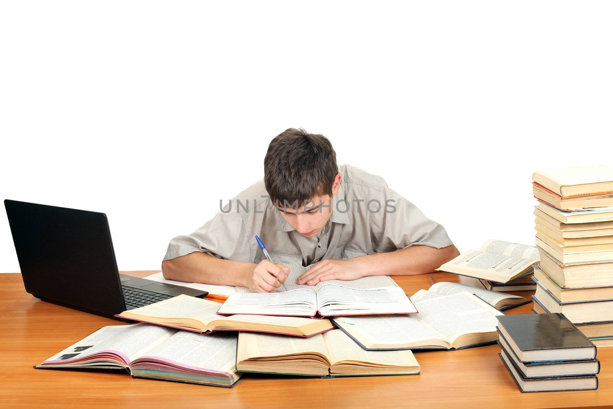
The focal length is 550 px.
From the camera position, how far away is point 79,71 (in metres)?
3.36

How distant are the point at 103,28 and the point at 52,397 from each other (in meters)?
2.79

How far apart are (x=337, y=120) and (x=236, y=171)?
70cm

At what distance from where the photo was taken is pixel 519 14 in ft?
10.9

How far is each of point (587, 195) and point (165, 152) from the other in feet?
8.90

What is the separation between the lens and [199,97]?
11.2ft

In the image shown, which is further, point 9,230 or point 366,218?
point 9,230

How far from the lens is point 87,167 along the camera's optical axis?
3445 millimetres

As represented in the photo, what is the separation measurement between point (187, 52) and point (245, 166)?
777 mm

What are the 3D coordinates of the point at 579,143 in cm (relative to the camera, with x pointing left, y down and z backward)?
(-169, -37, -341)

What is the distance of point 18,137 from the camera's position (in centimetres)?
339

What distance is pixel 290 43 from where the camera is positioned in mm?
3371

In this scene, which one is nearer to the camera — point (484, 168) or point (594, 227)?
point (594, 227)

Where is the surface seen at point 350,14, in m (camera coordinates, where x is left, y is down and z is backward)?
(-0.27, -1.16, -3.35)

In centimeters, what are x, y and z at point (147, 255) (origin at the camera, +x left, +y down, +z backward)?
(103, 33, -357)

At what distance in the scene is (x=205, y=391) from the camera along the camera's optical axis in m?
1.05

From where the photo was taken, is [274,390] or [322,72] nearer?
[274,390]

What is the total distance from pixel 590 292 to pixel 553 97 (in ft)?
8.12

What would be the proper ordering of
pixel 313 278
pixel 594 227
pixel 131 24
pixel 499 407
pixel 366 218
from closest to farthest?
pixel 499 407 < pixel 594 227 < pixel 313 278 < pixel 366 218 < pixel 131 24

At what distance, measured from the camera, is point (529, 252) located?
1.78 metres

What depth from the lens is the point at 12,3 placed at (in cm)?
328

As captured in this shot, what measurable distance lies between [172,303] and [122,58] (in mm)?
2383

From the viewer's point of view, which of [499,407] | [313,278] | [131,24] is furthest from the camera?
[131,24]
